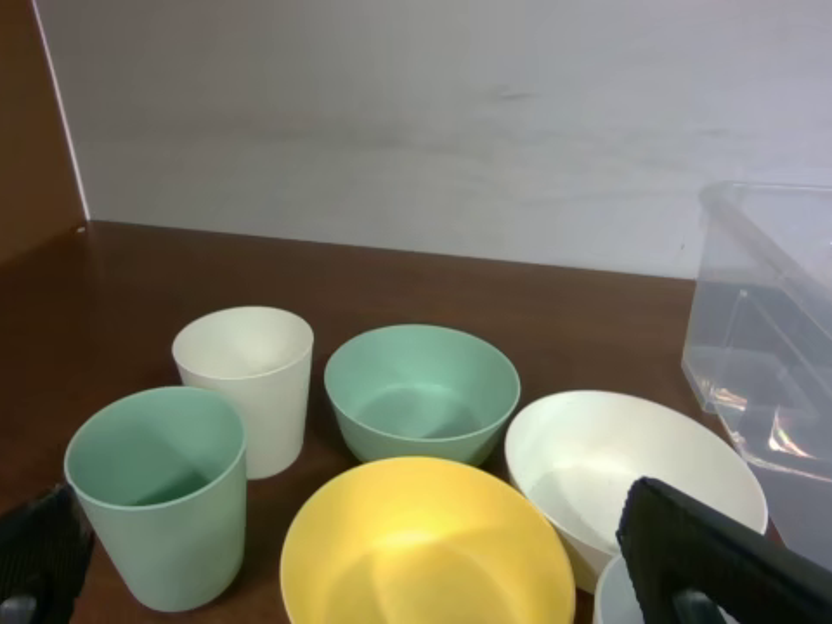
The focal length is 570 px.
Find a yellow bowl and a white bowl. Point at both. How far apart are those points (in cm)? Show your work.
Yellow bowl: at (422, 546), depth ~ 28.7 cm
White bowl: at (591, 441), depth ~ 34.1 cm
Difference across the image ~ 11.7 cm
Depth difference = 34.1 - 28.7 = 5.4 cm
Distance = sqrt(difference across the image**2 + depth difference**2) = sqrt(11.7**2 + 5.4**2) = 12.9 cm
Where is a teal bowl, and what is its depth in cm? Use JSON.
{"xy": [422, 383], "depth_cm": 40.9}
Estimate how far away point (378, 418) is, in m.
0.384
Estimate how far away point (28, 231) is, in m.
0.652
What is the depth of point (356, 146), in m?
0.603
